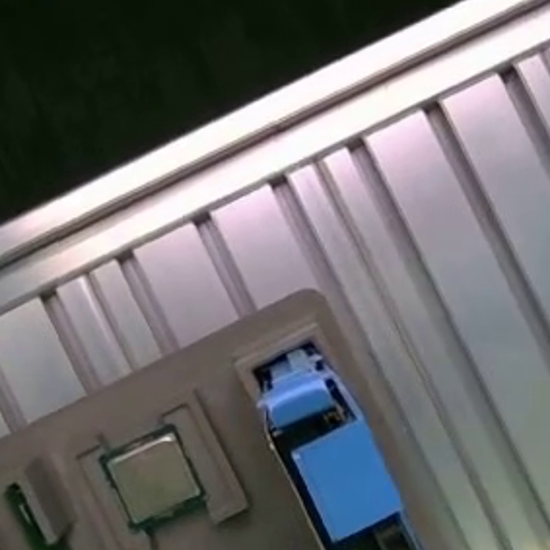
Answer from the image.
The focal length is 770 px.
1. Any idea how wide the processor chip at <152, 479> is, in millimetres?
Approximately 33 millimetres.
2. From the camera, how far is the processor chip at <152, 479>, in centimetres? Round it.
Approximately 33 centimetres.
